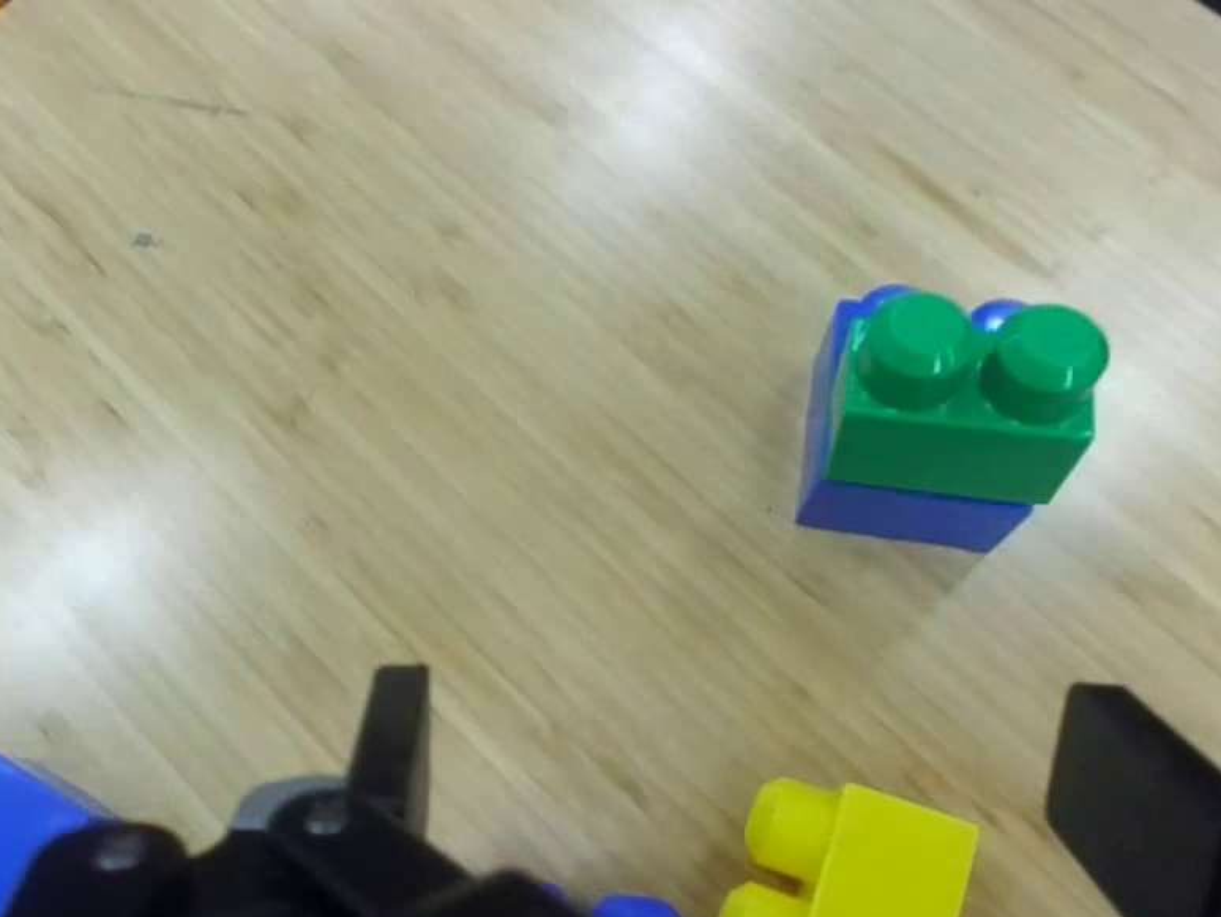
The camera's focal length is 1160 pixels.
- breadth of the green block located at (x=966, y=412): 6.4cm
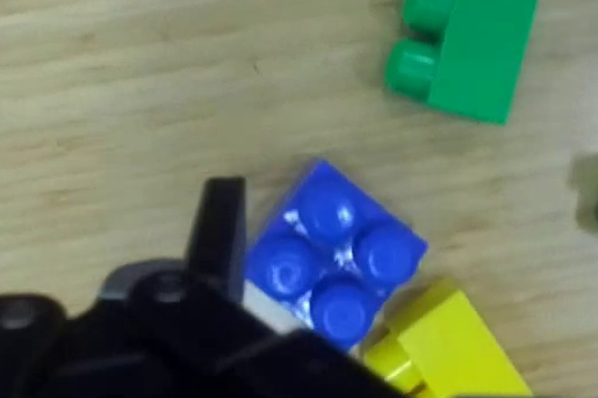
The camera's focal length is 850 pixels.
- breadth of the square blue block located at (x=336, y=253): 6.2cm
